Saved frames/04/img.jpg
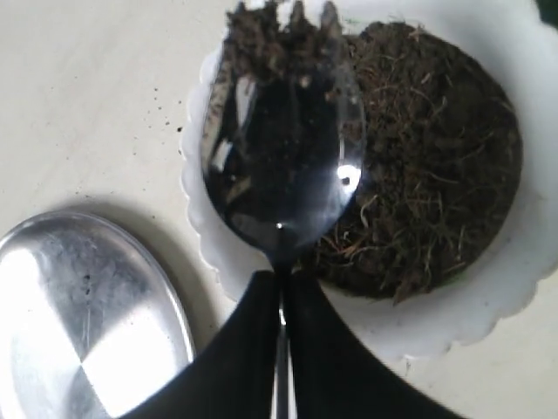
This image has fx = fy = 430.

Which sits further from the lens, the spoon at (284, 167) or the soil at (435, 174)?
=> the soil
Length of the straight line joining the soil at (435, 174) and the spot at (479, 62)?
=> 3.7 centimetres
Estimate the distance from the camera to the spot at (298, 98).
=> 9.9 centimetres
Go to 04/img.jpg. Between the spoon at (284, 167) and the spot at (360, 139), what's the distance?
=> 2.0 centimetres
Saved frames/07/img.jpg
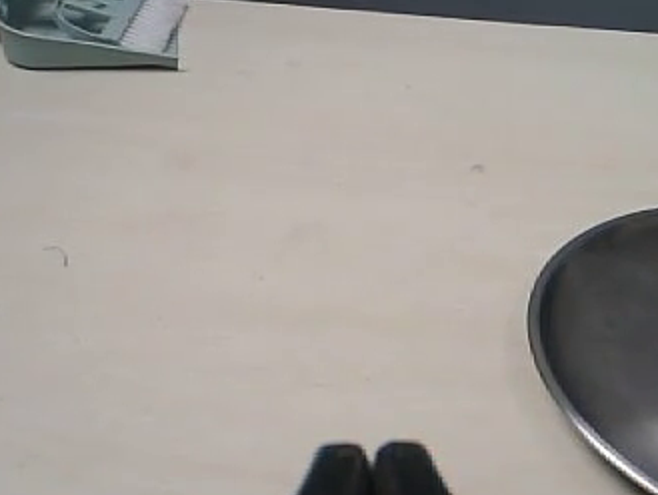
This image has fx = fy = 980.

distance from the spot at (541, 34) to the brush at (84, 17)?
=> 29.6 centimetres
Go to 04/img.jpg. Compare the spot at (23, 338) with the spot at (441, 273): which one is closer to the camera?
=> the spot at (441, 273)
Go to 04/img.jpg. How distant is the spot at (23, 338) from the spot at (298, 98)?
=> 29.8 centimetres
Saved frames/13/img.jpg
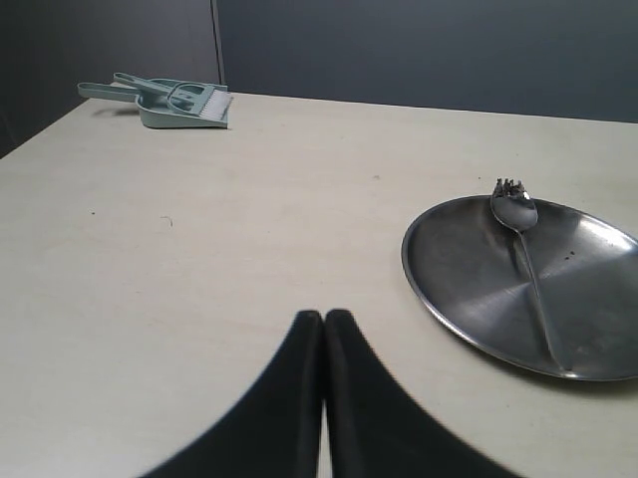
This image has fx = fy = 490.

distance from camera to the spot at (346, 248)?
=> 41.9 centimetres
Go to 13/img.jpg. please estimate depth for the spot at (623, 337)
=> 33.9 centimetres
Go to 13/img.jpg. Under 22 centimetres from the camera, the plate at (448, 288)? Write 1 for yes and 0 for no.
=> 0
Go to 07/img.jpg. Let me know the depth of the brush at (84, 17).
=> 63.4 centimetres
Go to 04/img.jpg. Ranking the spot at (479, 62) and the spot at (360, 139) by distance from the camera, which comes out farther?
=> the spot at (479, 62)
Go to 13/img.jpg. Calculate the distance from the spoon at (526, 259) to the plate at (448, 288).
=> 7.7 centimetres
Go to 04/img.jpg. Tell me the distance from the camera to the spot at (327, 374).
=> 6.9 centimetres
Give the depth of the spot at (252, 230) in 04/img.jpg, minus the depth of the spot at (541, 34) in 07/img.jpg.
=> -54.4 centimetres
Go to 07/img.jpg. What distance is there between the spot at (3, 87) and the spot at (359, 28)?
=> 22.9 centimetres
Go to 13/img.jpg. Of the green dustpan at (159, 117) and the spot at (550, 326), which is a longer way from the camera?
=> the green dustpan at (159, 117)
